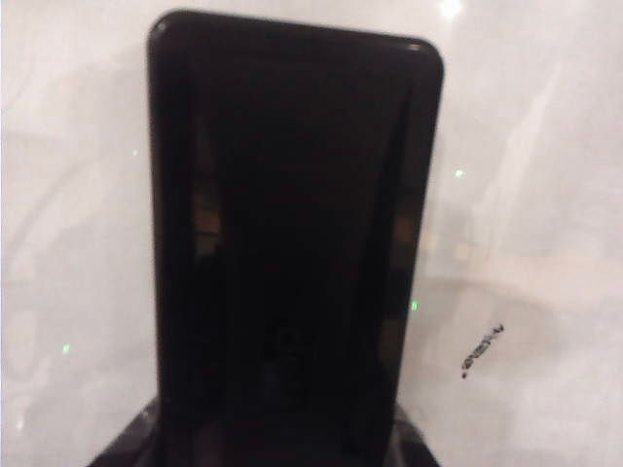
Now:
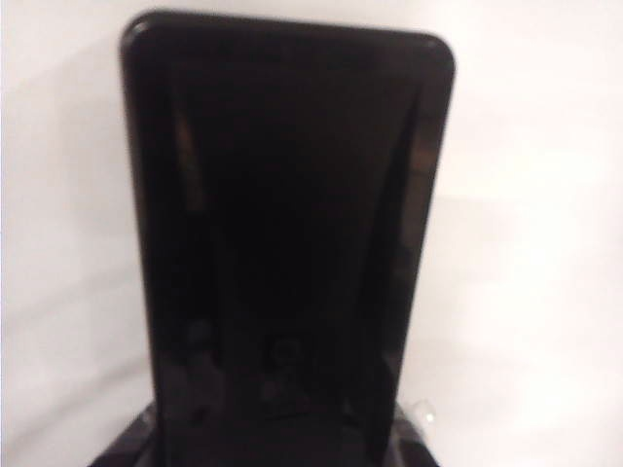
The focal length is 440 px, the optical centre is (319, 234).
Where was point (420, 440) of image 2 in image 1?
on the gripper
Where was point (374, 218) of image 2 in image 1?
moved
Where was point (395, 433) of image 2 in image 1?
on the gripper
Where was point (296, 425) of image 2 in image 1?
moved
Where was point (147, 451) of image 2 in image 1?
on the gripper
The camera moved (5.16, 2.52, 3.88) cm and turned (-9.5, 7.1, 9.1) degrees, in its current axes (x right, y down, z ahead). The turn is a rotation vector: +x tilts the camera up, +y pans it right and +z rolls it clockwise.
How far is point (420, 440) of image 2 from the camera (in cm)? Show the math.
Match in image 1: it moves with the camera, so can't triangulate
Estimated depth ≈ 8.5 cm
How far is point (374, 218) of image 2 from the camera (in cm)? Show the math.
Match in image 1: it moved, so can't triangulate
Estimated depth ≈ 7.2 cm
